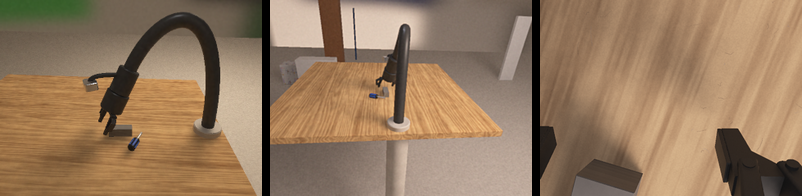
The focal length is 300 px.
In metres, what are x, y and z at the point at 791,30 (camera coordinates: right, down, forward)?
(0.056, -0.031, 0.147)

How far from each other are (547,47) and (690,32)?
0.07 meters

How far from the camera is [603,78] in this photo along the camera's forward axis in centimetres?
15.1

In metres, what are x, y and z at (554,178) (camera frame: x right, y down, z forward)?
(-0.062, 0.043, 0.154)

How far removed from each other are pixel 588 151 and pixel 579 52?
0.168 feet

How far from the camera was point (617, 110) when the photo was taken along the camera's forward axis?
5.96 inches

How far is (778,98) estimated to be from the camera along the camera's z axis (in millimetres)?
148

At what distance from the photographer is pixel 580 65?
0.15 metres

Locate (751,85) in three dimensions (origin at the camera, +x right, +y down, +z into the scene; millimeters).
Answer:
(39, -6, 148)

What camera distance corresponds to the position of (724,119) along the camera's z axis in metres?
0.15

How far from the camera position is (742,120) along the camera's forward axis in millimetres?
149

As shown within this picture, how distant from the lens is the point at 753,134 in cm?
14.9

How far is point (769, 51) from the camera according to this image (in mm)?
147

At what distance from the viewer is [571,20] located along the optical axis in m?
0.15

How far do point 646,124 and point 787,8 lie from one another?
87 mm
